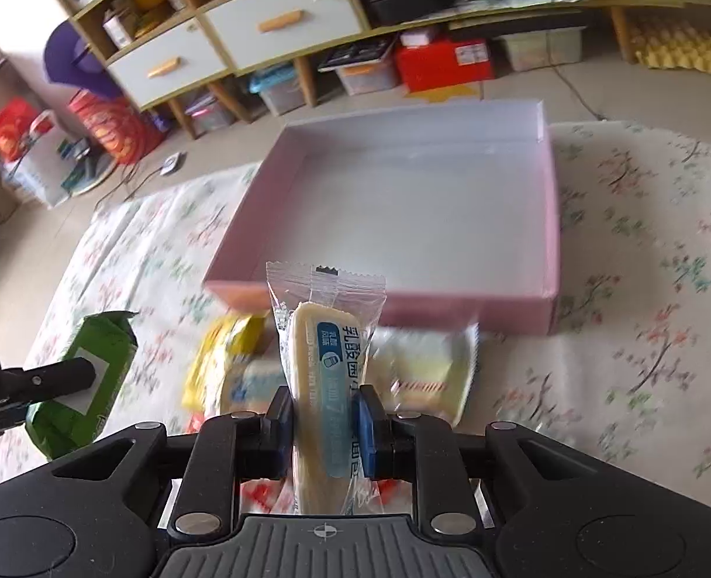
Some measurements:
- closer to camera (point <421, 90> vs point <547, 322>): point <547, 322>
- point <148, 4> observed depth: 100.2 centimeters
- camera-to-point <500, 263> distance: 30.2 centimeters
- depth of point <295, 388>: 12.1 centimeters
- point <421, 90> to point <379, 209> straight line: 79.9 centimeters
